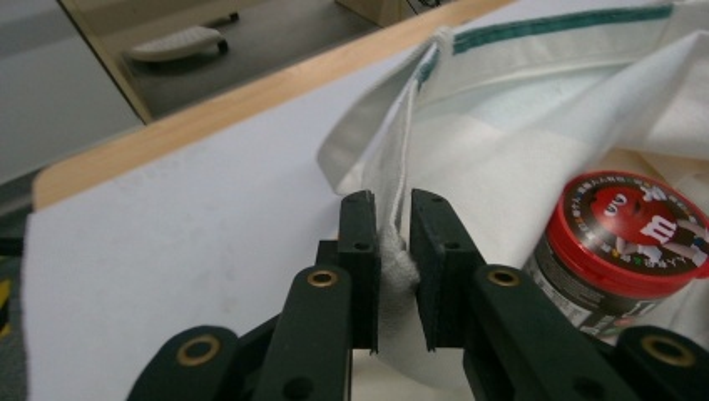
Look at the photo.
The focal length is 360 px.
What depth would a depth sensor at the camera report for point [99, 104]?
1.178 m
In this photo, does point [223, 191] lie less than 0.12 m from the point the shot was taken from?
no
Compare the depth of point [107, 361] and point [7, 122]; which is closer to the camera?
point [107, 361]
